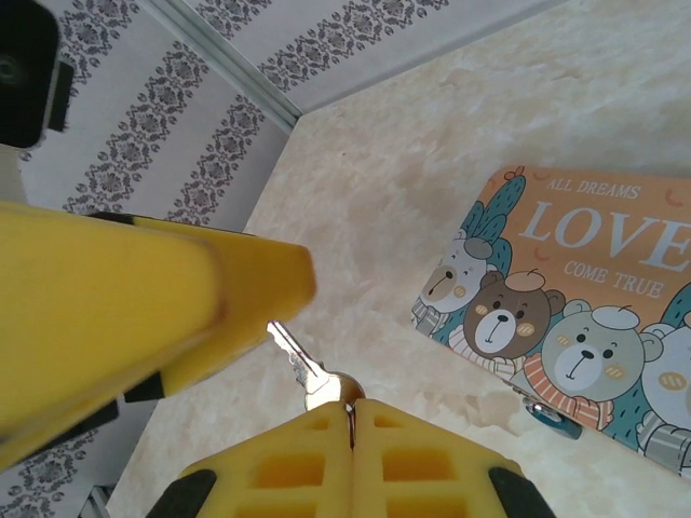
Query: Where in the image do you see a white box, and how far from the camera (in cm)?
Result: I don't see any white box in this image.
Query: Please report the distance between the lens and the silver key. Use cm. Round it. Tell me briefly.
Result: Maybe 12 cm.
